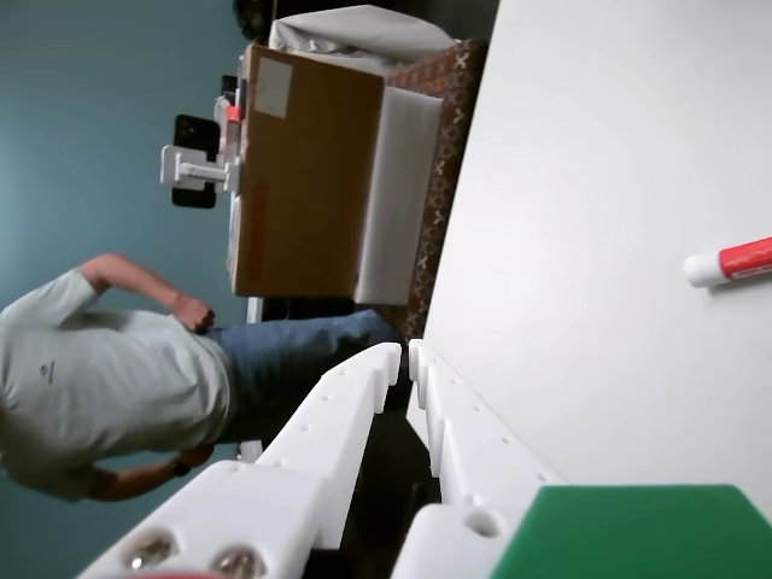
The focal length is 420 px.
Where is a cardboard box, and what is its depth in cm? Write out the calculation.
Pixel: (309, 127)
Edges: (296, 295), (314, 61)
Size in the image = √((314 - 296)² + (295 - 61)²) = 235 px
Actual size ≈ 46.2 cm
Distance = focal length · actual size / size in the image = 420 · 46.2 / 235 = 82.6 cm
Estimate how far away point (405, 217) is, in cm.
92.3
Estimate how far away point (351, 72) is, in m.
0.816
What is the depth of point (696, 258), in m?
0.236
